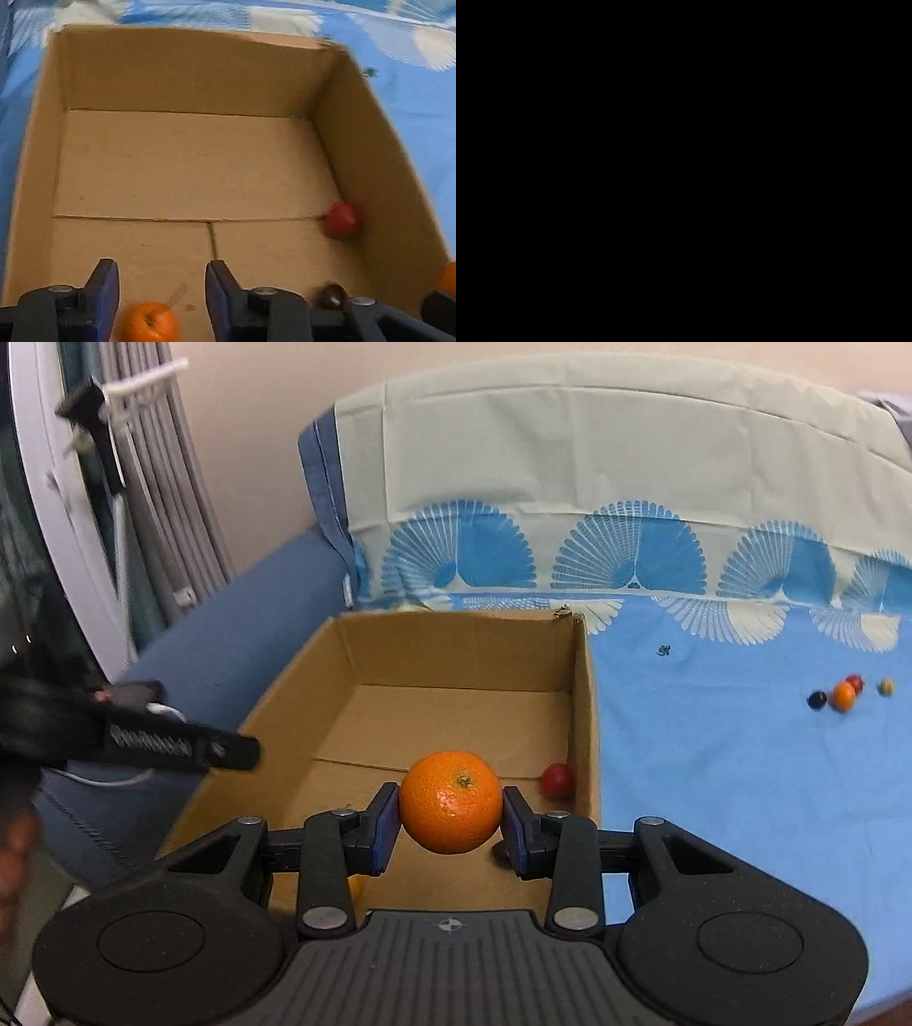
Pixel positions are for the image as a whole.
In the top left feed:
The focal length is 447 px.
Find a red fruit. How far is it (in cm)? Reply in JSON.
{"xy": [343, 219], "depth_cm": 37.3}
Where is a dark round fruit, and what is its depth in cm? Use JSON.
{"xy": [333, 294], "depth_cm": 32.3}
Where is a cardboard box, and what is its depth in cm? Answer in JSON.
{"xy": [387, 146], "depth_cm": 34.4}
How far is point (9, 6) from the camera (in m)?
0.563
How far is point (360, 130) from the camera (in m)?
0.384
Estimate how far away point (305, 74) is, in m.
0.436
